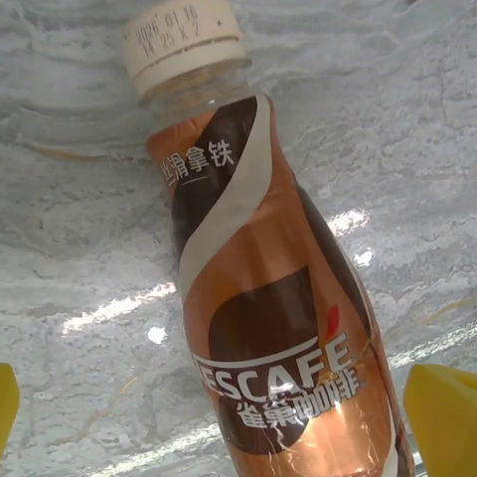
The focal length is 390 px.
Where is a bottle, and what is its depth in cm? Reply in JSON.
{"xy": [282, 330], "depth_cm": 9.6}
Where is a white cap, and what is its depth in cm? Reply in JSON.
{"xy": [178, 37], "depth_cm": 9.4}
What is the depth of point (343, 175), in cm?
14.3
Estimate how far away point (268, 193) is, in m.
0.100
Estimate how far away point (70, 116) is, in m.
0.121
